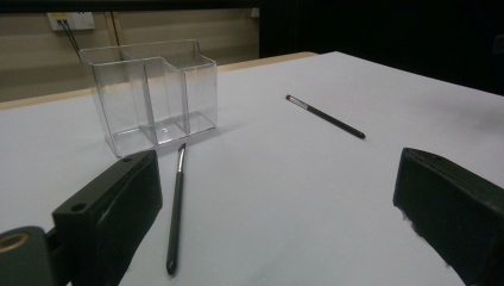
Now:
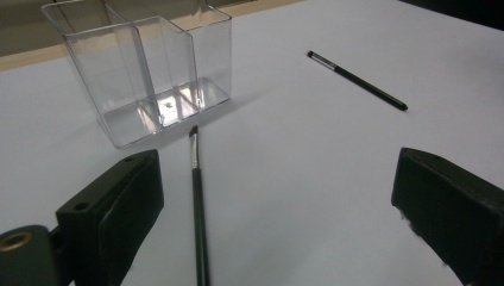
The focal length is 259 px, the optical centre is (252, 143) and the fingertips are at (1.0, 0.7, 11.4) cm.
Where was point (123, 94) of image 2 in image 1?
[129, 121]
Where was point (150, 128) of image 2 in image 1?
[147, 145]
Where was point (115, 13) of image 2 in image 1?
[129, 55]
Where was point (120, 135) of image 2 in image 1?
[122, 148]
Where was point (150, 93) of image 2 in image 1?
[150, 120]
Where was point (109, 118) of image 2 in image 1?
[116, 137]
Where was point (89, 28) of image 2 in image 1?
[109, 61]
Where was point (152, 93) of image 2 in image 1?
[151, 118]
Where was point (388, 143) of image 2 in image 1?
[346, 162]
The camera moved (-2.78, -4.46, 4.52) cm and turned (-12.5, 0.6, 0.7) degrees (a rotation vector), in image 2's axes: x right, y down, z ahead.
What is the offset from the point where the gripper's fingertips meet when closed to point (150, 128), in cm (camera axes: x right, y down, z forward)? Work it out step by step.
In image 1: (147, 145)
Lens distortion: small
With the camera's turn undone = (147, 145) rotated by (12.5, -0.6, -0.7) degrees = (141, 89)
Disparity in y = 89 - 128 = -39 px
Pixels from centre = 89 - 143 = -54 px
Depth = (focal length · move down - pixels from centre · move ahead) / disparity = (259 · (-4.46) - (-54) · 4.52) / (-39) = (-1155.14 - (-244.08)) / (-39) = -911.06 / (-39) = 23.4 cm
Right of the camera = (x - centre x) · depth / focal length = (150 - 252) · 23.4 / 259 = -9.2 cm
Down from the camera = (y - centre y) · depth / focal length = (128 - 143) · 23.4 / 259 = -1.4 cm
Offset = (right, down, depth) - fingertips = (-9.2, -1.4, 23.4) - (1.0, 0.7, 11.4) = (-10.2, -2.1, 12.0) cm
If I closed now, would that point be between the fingertips? no
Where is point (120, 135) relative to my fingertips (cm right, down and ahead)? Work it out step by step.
In image 1: (122, 148)
Lens distortion: small
With the camera's turn undone = (122, 148) rotated by (12.5, -0.6, -0.7) degrees = (116, 92)
Disparity in y = 92 - 135 = -43 px
Pixels from centre = 92 - 143 = -51 px
Depth = (focal length · move down - pixels from centre · move ahead) / disparity = (259 · (-4.46) - (-51) · 4.52) / (-43) = (-1155.14 - (-230.52)) / (-43) = -924.62 / (-43) = 21.5 cm
Right of the camera = (x - centre x) · depth / focal length = (120 - 252) · 21.5 / 259 = -11.0 cm
Down from the camera = (y - centre y) · depth / focal length = (135 - 143) · 21.5 / 259 = -0.7 cm
Offset = (right, down, depth) - fingertips = (-11.0, -0.7, 21.5) - (1.0, 0.7, 11.4) = (-12.0, -1.4, 10.1) cm
If I closed now, would that point be between the fingertips? no
